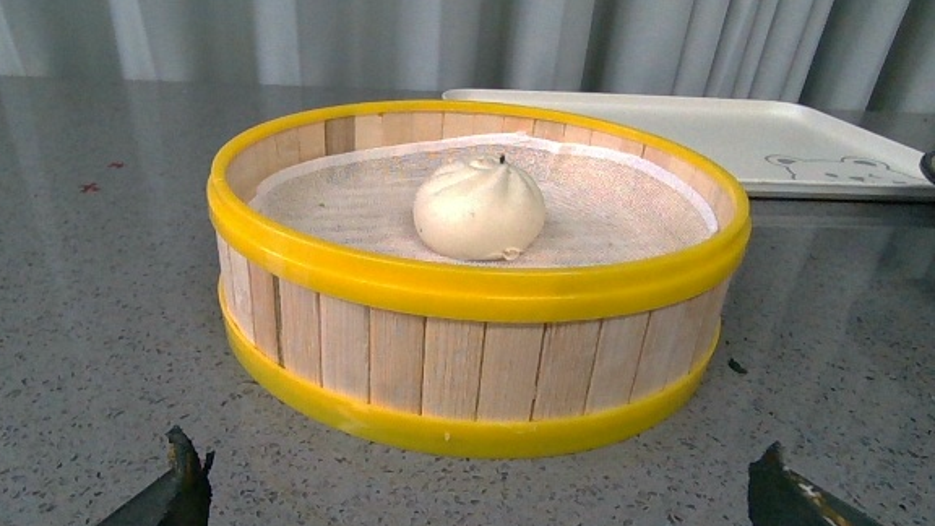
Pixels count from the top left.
> How far ahead of the fingertips is the steamer basket at (448, 361), measured along the gripper's pointing direction?
[a] 9 cm [b] 3 cm [c] 15 cm [d] 5 cm
a
> To get my fingers lined up with the bun at (479, 206), which way and how far do I move sideways? Round it.
2 cm to the right
> To grab the white woven cloth liner at (335, 198), do I steer left or right?
[a] right [b] left
b
